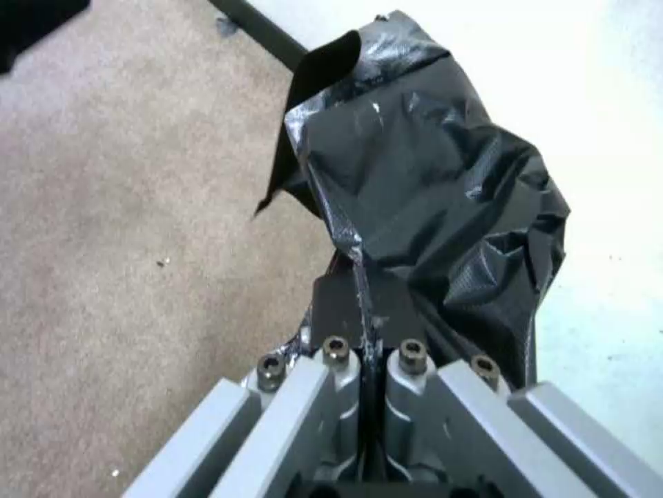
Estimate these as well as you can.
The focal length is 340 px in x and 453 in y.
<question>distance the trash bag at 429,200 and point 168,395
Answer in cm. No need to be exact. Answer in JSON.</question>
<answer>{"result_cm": 44}</answer>
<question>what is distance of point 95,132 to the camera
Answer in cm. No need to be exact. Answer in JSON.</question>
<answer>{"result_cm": 66}</answer>
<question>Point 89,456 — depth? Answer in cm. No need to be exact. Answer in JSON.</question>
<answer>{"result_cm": 42}</answer>
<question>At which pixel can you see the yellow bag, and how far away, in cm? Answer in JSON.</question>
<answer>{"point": null, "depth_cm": null}</answer>
